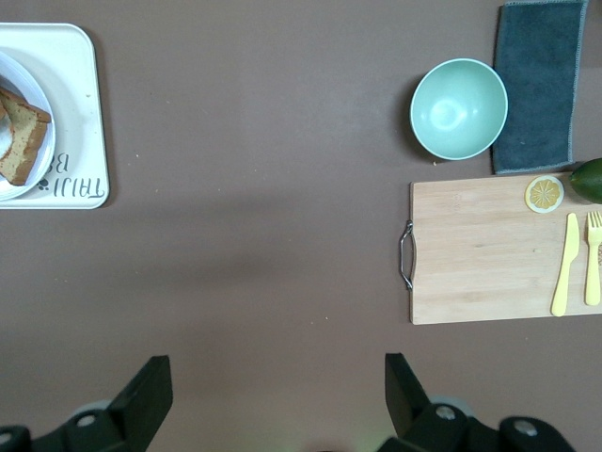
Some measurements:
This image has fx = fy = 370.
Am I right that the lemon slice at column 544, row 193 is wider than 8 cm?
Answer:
no
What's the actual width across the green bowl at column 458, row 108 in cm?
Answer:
13 cm
